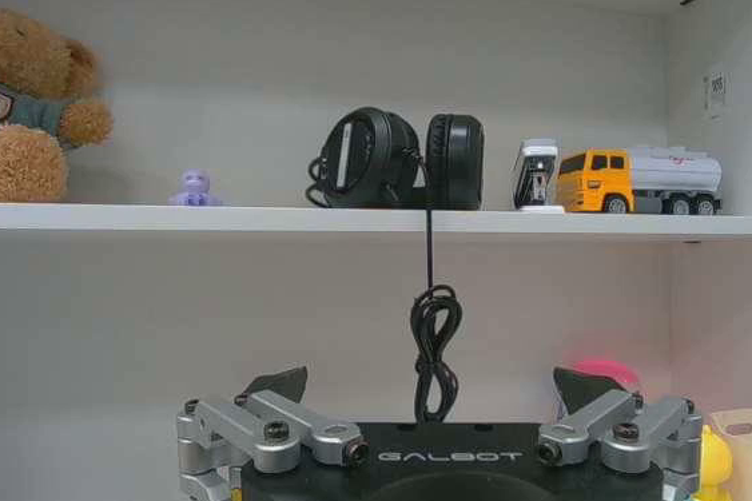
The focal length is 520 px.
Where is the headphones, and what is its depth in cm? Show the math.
Position in the image: (366, 163)
Endpoints: (320, 155), (481, 163)
Size in the image = √((481 − 320)² + (163 − 155)²) = 161 px
Physical size ≈ 15.2 cm
Distance = focal length × physical size / size in the image = 520 × 15.2 / 161 = 49.1 cm
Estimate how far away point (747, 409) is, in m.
0.623
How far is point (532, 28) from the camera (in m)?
0.725
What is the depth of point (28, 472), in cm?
56.7
